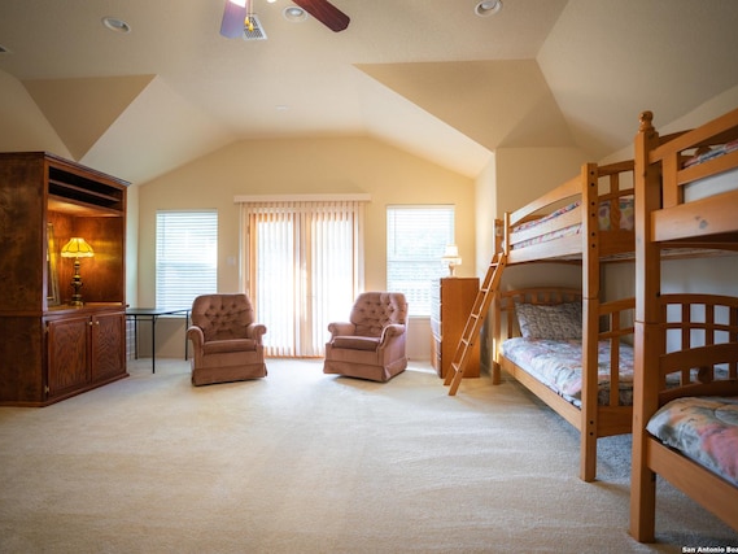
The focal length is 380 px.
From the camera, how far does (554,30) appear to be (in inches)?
119

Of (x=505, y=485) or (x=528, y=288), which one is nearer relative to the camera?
(x=505, y=485)

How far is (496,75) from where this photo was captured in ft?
11.8

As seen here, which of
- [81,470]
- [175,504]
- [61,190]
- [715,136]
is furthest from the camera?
[61,190]

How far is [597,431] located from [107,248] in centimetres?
536

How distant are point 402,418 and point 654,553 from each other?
6.12 ft

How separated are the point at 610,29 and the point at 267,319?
5.01 m

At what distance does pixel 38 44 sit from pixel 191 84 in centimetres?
123

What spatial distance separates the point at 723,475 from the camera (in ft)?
4.09

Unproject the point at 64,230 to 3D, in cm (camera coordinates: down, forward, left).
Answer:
(-56, 467, 363)

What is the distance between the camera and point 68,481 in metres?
2.26

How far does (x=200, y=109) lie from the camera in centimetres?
474

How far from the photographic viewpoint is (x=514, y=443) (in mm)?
2692

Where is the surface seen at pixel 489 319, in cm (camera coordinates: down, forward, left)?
(53, 470, -150)

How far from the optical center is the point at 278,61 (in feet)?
12.1

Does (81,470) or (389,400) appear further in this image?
(389,400)

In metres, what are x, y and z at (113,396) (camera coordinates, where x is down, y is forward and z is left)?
(1.20, 3.93, 2.57)

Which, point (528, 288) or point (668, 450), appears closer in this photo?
point (668, 450)

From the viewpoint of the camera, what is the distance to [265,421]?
3.19 m

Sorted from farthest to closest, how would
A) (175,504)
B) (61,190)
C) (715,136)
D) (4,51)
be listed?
(61,190) > (4,51) > (175,504) > (715,136)

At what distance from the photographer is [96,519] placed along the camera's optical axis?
6.26ft

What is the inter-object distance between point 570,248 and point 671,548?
5.17 ft

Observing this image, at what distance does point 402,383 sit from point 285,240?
8.96 ft
